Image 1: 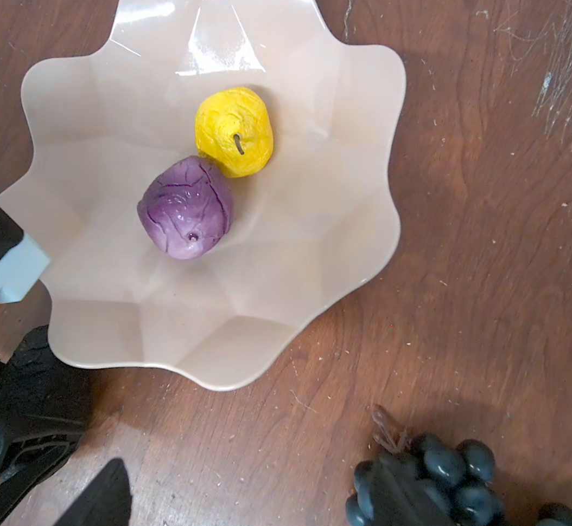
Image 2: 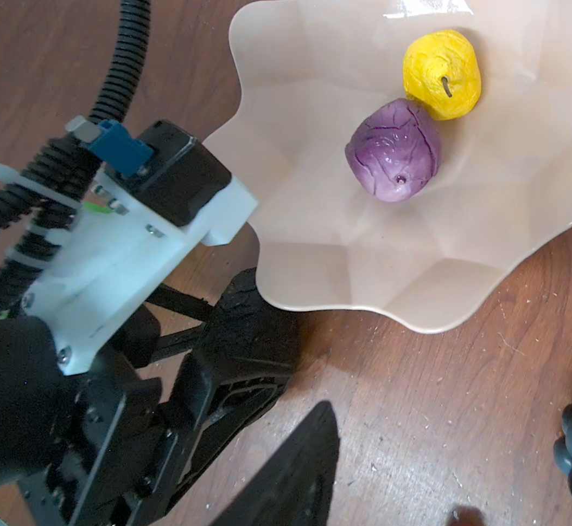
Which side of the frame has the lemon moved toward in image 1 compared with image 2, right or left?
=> left
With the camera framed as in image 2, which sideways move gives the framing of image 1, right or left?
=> right
